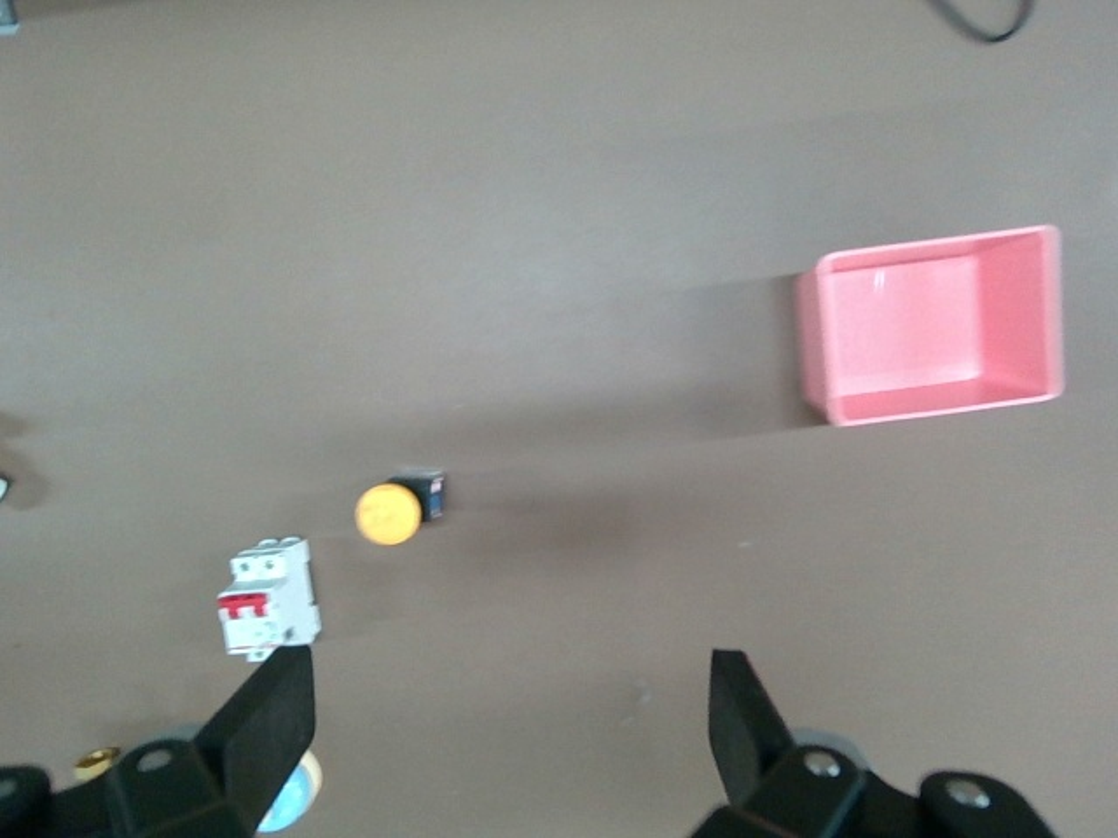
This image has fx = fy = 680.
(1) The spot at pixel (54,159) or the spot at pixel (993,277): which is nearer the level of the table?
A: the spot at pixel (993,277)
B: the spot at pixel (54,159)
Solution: B
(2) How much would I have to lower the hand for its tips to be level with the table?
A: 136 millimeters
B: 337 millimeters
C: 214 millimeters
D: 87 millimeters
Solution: B
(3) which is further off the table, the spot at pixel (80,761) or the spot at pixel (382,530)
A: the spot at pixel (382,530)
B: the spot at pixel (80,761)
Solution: A
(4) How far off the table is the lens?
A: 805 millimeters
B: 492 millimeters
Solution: B
